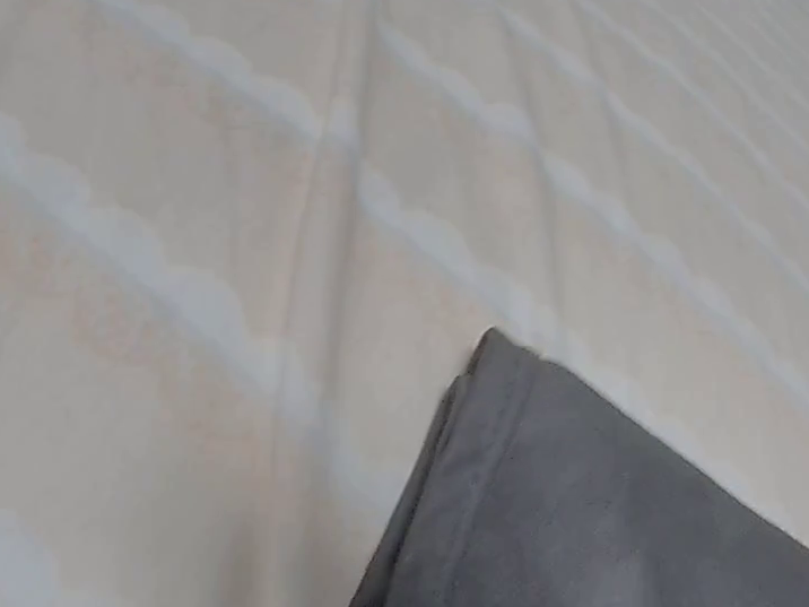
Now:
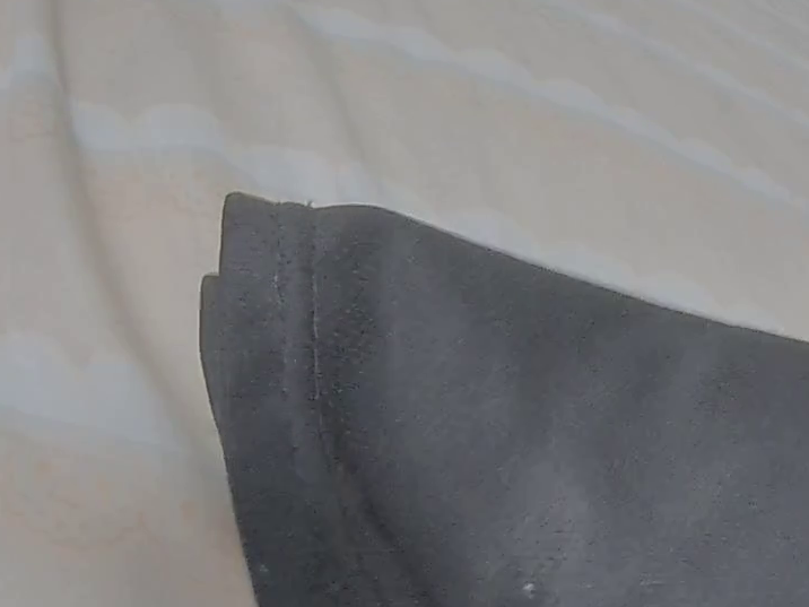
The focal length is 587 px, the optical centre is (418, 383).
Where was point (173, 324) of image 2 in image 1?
[411, 386]
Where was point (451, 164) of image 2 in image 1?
[613, 330]
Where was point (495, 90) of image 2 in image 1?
[660, 277]
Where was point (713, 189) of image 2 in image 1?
[786, 406]
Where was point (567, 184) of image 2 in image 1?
[685, 372]
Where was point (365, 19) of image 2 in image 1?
[586, 181]
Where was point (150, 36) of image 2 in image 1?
[434, 139]
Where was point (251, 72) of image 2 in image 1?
[499, 203]
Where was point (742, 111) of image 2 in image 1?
out of view
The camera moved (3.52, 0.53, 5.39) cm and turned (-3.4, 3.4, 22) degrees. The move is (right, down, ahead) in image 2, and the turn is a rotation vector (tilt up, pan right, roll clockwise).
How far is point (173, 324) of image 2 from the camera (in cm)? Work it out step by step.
In image 1: (411, 386)
Lens distortion: too large to triangulate
Estimated depth ≈ 10.9 cm
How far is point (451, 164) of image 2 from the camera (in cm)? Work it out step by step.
In image 1: (613, 330)
Lens distortion: too large to triangulate
Estimated depth ≈ 15.2 cm
